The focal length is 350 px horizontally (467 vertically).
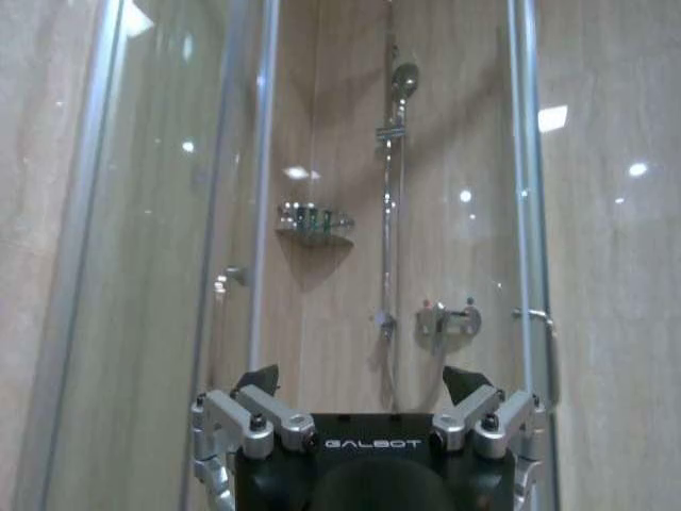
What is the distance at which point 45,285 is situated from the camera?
2.264 feet

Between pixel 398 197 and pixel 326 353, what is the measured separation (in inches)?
21.02

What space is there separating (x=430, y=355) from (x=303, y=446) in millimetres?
1109

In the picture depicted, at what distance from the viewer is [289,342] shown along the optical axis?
1356 mm

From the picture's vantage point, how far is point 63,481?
65.2 centimetres

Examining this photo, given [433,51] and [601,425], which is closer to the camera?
[601,425]

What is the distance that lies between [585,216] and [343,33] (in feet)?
3.775

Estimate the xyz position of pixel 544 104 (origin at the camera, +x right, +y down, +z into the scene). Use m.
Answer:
(0.661, -0.381, 1.138)

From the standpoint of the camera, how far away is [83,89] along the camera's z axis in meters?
0.778

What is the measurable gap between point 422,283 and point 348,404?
0.430 metres

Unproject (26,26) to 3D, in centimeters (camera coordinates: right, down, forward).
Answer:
(-64.1, -35.2, 70.2)

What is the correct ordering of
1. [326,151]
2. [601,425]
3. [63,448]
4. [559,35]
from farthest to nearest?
[326,151]
[559,35]
[601,425]
[63,448]

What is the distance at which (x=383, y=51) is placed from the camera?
58.21 inches

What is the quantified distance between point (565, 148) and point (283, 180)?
98.5 cm

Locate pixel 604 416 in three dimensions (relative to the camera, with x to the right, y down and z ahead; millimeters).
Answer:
(723, 327, 952)

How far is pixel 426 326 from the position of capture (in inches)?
45.67

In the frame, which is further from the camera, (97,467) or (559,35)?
(559,35)

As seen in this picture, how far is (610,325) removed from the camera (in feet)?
3.220

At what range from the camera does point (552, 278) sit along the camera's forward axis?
104.3 centimetres

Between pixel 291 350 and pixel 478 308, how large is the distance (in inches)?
27.62

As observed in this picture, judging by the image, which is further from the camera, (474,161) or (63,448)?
(474,161)

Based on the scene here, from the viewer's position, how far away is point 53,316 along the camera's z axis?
701 mm

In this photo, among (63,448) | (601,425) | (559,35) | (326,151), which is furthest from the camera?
(326,151)
